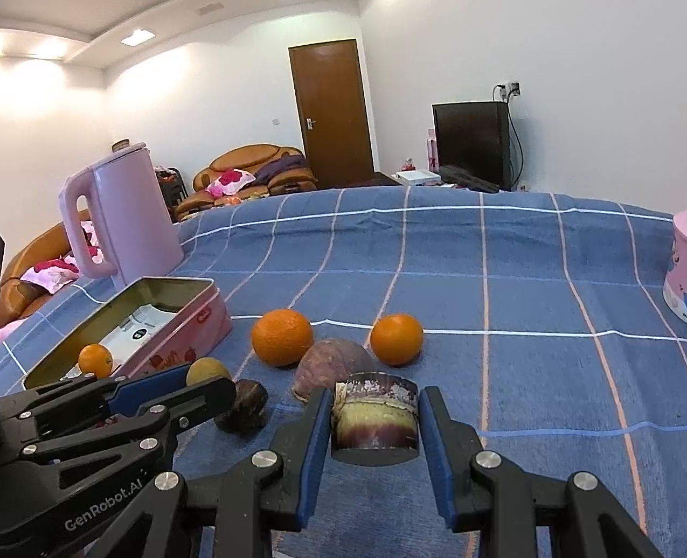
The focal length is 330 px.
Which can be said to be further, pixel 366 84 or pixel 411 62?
pixel 366 84

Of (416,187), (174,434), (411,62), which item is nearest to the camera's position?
(174,434)

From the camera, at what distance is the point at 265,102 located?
372.1 cm

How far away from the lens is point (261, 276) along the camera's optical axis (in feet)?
1.27

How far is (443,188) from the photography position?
0.38 metres

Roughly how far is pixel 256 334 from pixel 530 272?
262 mm

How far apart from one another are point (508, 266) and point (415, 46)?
107.06 inches

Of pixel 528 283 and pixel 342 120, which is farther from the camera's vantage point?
pixel 342 120

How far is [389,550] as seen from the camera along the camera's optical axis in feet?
0.35

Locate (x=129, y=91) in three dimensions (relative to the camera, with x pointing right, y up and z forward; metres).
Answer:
(-2.927, 2.588, 3.231)

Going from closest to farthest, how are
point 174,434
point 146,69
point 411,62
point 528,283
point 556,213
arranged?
1. point 174,434
2. point 528,283
3. point 556,213
4. point 411,62
5. point 146,69

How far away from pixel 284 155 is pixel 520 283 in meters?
3.77

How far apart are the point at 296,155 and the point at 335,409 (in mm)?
3758

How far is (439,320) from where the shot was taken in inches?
10.01

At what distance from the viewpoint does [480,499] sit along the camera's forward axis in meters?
0.06

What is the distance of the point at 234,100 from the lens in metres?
3.64

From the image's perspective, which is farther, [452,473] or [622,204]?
[622,204]

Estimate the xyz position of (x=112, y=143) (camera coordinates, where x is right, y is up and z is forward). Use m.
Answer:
(-3.203, 1.938, 3.457)

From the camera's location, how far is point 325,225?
0.41 metres

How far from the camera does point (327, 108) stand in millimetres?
3924

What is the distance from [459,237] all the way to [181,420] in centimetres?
31.2

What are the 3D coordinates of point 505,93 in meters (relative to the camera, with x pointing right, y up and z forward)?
(0.781, 0.963, 1.336)

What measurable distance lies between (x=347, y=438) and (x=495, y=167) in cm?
164.8
